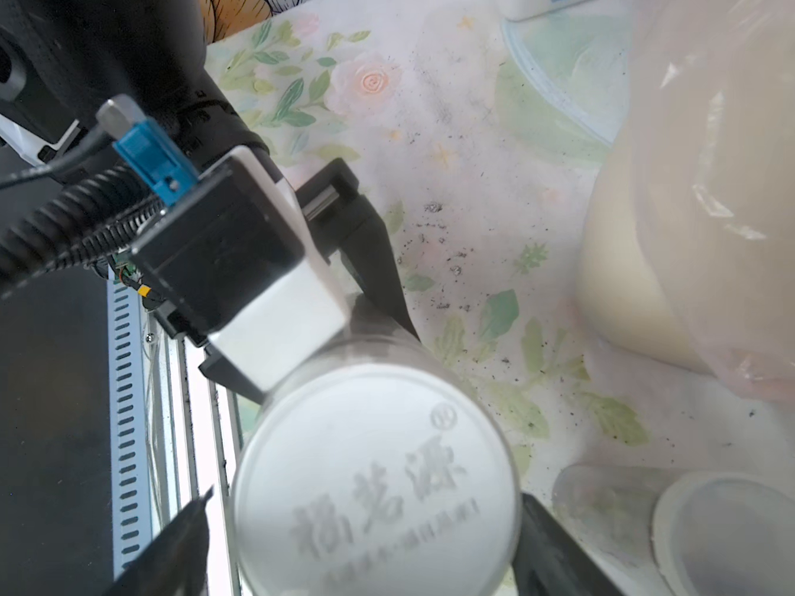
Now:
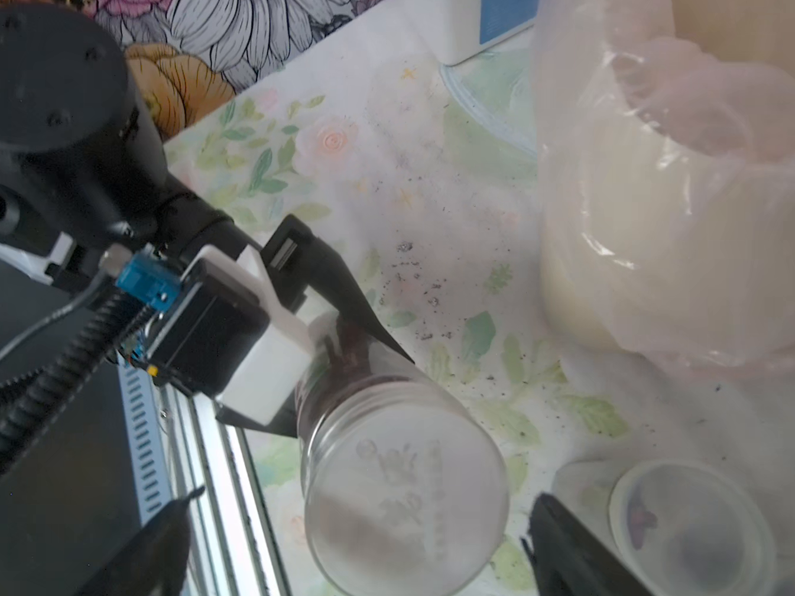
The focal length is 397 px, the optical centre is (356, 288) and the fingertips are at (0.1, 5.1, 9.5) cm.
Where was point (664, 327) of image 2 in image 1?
[756, 324]
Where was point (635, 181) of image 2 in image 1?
out of view
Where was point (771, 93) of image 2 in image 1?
out of view
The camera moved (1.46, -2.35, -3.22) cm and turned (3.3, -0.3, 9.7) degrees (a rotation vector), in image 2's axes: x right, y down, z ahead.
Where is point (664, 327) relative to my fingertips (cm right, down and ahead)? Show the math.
Same point in image 1: (756, 324)
Lens distortion: small
Corrected for the turn = (756, 324) rotated by (-3.3, 0.3, -9.7) degrees = (763, 279)
Shift in x = 763 − 664 = 99 px
Pixels from centre = 763 − 356 = 407 px
Depth = (focal length × move right − pixels from centre × move ahead) / shift = (397 × 1.46 − 407 × (-3.22)) / 99 = (579.62 − (-1310.54)) / 99 = 1890.16 / 99 = 19.1 cm
Right of the camera ≈ 14.8 cm
Down from the camera ≈ 1.7 cm
From the fingertips = (right, down, depth) − fingertips = (14.8, 1.7, 19.1) − (0.1, 5.1, 9.5) = (14.7, -3.4, 9.6) cm
Would the fingertips close on that exact spot? no
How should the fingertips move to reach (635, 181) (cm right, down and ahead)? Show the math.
Same point in image 1: out of view, so can't triangulate
Depth by eye ≈ 15.0 cm
Right of the camera ≈ 10.6 cm
Down from the camera ≈ -3.8 cm
From the fingertips = (right, down, depth) − fingertips = (10.6, -3.8, 15.0) − (0.1, 5.1, 9.5) = (10.5, -8.9, 5.5) cm
Would the fingertips close on that exact spot? no
